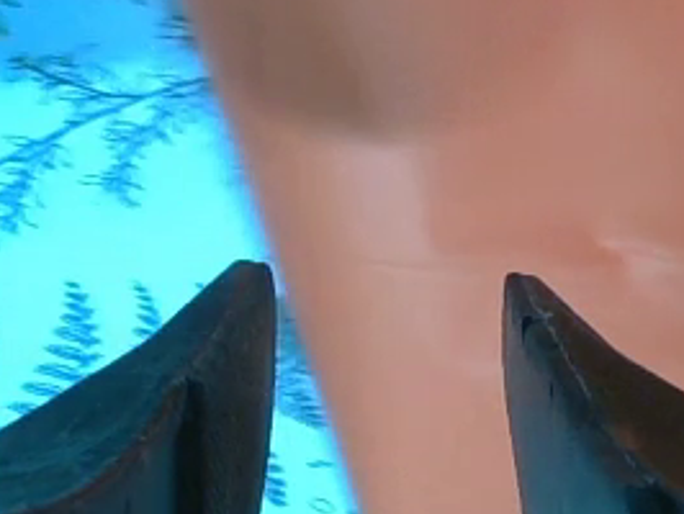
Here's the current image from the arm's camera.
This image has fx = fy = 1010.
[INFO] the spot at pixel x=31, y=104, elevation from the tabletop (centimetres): 0.0
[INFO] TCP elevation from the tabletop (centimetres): 5.5
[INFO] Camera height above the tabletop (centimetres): 17.4
